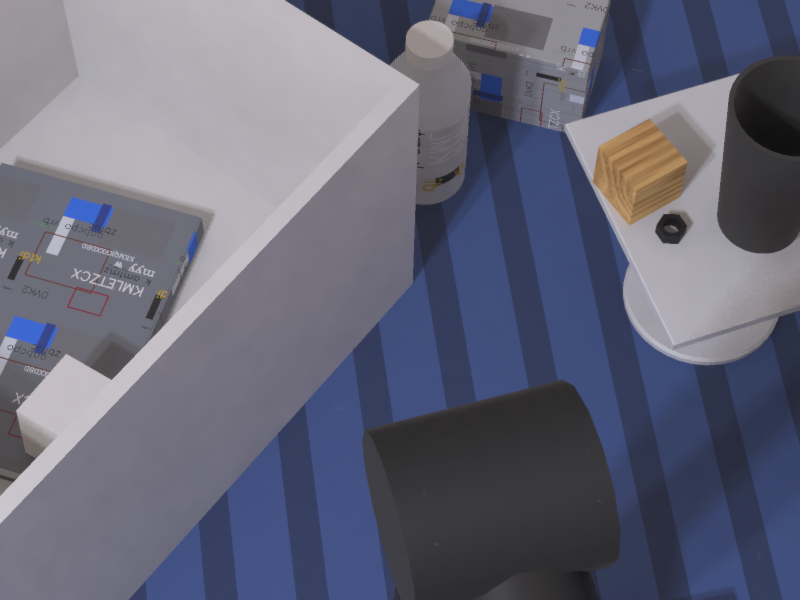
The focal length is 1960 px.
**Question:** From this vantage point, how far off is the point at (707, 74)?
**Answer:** Somewhere near 140.1 centimeters.

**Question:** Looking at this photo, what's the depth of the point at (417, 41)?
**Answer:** About 122.8 centimeters from the camera.

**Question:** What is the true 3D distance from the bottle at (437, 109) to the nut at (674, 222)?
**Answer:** Looks like 17.3 centimeters.

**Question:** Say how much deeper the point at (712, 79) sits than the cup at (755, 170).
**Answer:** Close to 29.9 centimeters.

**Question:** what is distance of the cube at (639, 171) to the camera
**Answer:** It's roughly 116.3 centimeters from the lens.

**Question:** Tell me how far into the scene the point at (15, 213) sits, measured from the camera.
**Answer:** It's about 130.8 centimeters away.

